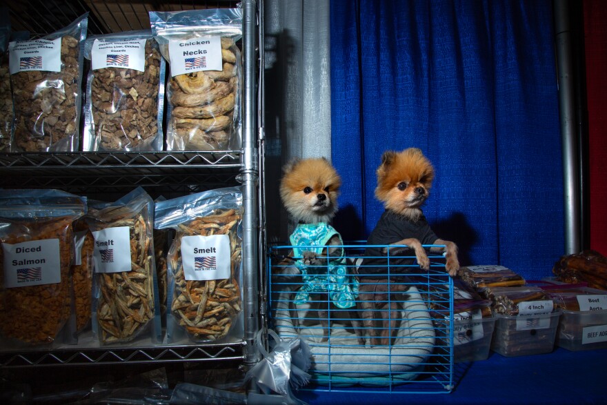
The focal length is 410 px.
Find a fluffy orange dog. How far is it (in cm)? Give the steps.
Pixel: (399, 230)
Edge pixels: (376, 343), (415, 147)
Size in the image = √((415 − 376)² + (343 − 147)²) = 200 px
Actual size ≈ 44.3 cm
Depth = focal length × actual size / size in the image = 410 × 44.3 / 200 = 90.8 cm
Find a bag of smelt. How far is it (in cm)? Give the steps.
Pixel: (125, 270)
Edge pixels: (123, 196), (126, 341)
Size in the image = √((126 − 123)² + (341 − 196)²) = 145 px
Actual size ≈ 27.1 cm
Depth = focal length × actual size / size in the image = 410 × 27.1 / 145 = 76.6 cm
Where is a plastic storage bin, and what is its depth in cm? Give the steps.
Pixel: (525, 334)
Edge pixels: (492, 340), (556, 329)
Size in the image = √((556 − 492)² + (340 − 329)²) = 65 px
Actual size ≈ 14.8 cm
Depth = focal length × actual size / size in the image = 410 × 14.8 / 65 = 93.4 cm
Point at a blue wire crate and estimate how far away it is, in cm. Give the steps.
Pixel: (347, 329)
Edge pixels: (269, 282), (452, 351)
Size in the image = √((452 − 269)² + (351 − 282)²) = 196 px
Actual size ≈ 41.5 cm
Depth = focal length × actual size / size in the image = 410 × 41.5 / 196 = 86.8 cm
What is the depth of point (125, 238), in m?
0.76
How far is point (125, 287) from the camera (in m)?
0.77
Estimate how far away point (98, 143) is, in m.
0.80
